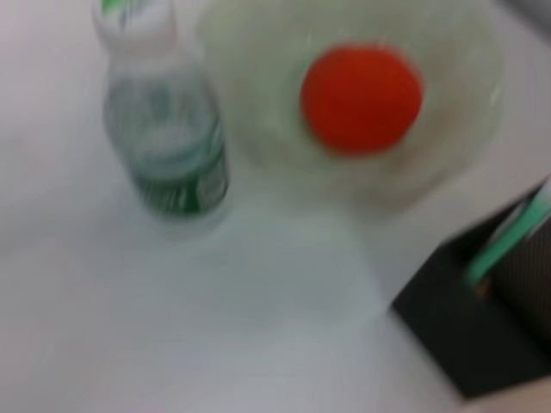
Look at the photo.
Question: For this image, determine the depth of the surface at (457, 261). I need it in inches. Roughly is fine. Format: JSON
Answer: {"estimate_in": 9}

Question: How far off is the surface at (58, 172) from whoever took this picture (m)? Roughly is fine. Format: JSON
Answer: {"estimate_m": 0.35}

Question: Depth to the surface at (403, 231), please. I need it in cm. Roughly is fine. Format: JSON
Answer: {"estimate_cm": 34}

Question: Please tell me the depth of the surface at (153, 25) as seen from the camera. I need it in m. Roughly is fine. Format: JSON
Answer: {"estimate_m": 0.21}

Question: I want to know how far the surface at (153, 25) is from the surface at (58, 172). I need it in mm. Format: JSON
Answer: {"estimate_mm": 174}

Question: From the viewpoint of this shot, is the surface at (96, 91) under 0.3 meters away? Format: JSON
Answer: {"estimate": false}

